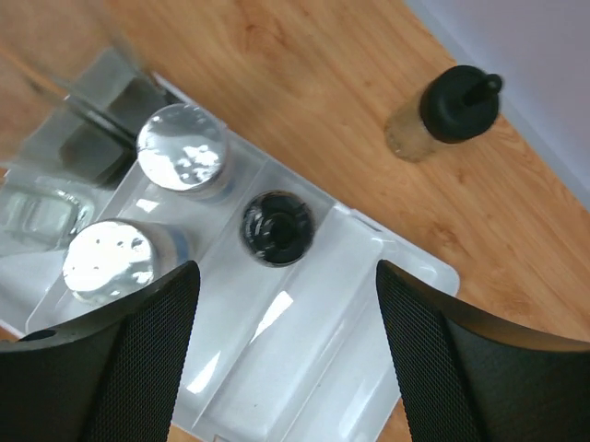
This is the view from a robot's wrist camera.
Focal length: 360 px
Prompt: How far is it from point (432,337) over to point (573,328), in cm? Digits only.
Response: 45.1

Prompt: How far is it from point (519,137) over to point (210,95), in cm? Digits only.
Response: 35.8

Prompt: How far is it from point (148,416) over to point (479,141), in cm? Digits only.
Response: 43.1

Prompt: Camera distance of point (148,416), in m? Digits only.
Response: 0.095

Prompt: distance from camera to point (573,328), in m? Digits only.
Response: 0.416

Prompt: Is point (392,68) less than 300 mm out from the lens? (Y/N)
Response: N

